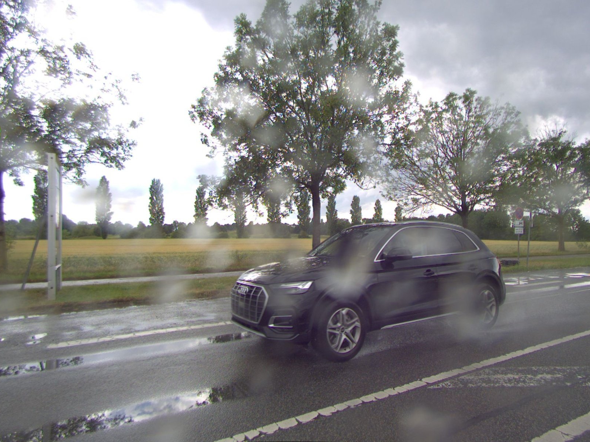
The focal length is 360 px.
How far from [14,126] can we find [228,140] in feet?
25.2

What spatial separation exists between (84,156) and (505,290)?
16.1 m

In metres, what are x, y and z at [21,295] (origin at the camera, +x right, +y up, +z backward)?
(-6.65, -1.74, -8.79)

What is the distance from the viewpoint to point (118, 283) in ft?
34.8

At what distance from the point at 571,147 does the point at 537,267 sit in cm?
2571

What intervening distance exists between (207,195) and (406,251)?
522 inches

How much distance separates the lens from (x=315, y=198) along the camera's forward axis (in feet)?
67.9

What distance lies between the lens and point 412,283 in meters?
4.75

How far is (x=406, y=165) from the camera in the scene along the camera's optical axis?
26.1 metres

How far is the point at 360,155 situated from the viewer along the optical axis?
19.4 m

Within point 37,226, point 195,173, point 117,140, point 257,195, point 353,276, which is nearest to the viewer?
point 353,276

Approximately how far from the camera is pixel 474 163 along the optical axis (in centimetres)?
2366

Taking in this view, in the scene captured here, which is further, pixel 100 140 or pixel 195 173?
pixel 195 173

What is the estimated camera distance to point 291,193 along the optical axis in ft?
74.0

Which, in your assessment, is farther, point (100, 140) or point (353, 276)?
point (100, 140)

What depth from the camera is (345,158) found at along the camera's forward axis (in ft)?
53.4

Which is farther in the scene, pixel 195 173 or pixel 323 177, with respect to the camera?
pixel 323 177

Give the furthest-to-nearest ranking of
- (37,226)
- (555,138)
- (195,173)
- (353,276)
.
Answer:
(555,138), (195,173), (37,226), (353,276)

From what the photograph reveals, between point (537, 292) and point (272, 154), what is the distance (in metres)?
15.0

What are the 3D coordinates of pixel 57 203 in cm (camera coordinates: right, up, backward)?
(-646, 46, -986)

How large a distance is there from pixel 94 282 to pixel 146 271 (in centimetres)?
389

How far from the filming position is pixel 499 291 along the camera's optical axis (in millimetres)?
5957

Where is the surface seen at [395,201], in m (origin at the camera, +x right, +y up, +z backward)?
(7.23, 1.36, -26.19)
